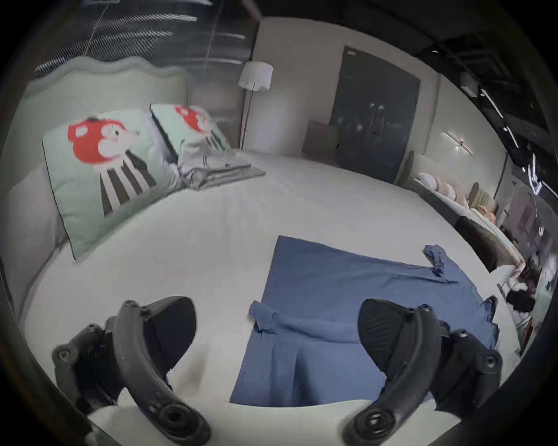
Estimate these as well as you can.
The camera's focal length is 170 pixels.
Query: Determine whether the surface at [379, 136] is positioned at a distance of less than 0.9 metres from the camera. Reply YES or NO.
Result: NO.
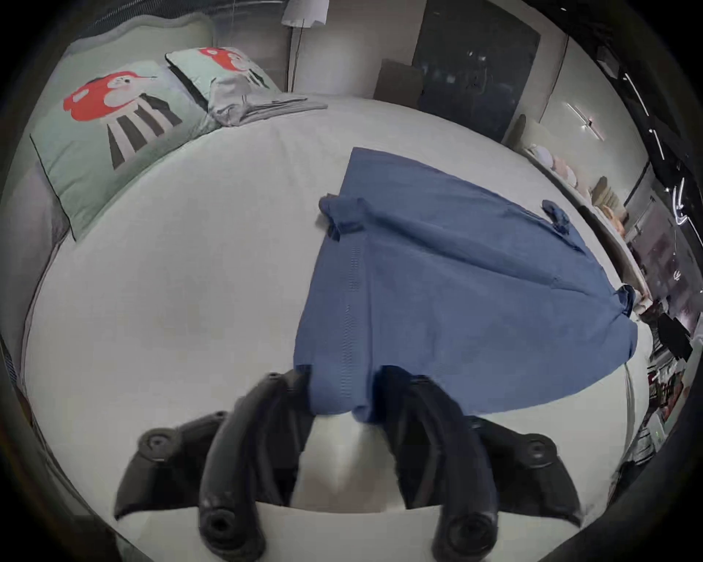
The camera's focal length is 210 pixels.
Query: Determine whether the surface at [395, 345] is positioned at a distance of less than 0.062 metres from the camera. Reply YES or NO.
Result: NO.
